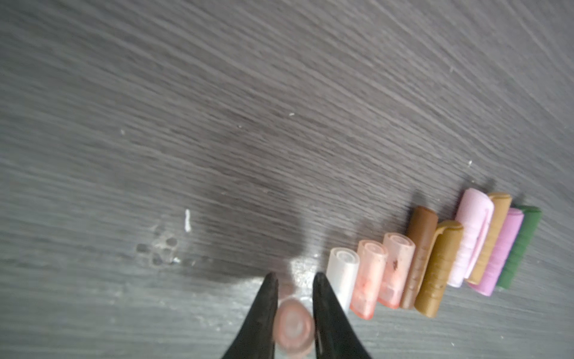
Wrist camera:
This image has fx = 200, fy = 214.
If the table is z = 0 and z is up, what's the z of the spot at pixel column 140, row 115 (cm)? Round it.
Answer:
0cm
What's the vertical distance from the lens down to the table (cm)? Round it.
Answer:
9cm
